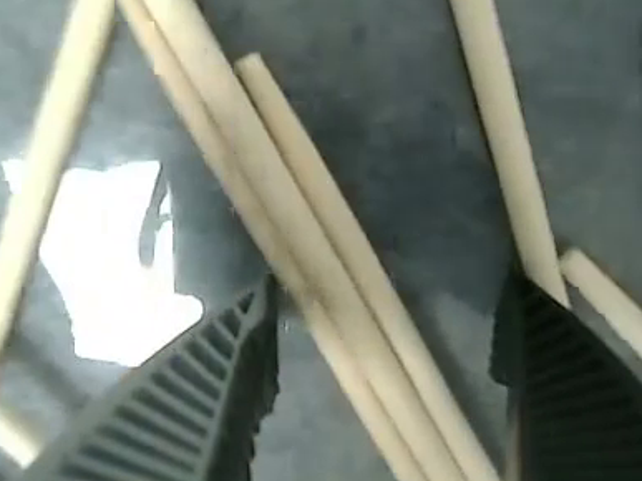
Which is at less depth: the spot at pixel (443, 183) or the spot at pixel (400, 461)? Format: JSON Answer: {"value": "spot at pixel (443, 183)"}
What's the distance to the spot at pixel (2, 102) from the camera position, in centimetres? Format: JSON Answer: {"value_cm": 12.2}
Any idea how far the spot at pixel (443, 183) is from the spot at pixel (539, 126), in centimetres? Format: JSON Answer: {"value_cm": 1.8}
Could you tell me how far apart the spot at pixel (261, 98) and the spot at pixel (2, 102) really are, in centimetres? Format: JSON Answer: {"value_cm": 4.2}
